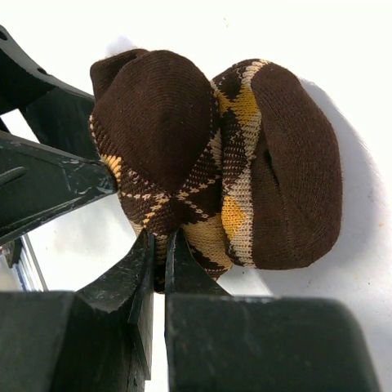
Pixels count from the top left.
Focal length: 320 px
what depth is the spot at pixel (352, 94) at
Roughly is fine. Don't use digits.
Eleven centimetres.
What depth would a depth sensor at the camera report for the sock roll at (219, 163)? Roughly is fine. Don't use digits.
Thirteen centimetres.
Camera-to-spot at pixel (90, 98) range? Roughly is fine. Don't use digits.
Nineteen centimetres.
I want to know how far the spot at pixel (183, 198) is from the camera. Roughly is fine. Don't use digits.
Twelve centimetres.
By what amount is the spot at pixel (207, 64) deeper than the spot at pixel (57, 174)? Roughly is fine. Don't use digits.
Three centimetres.
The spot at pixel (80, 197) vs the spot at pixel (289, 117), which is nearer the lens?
The spot at pixel (289, 117).
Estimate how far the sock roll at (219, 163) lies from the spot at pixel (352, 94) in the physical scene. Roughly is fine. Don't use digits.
Five centimetres.
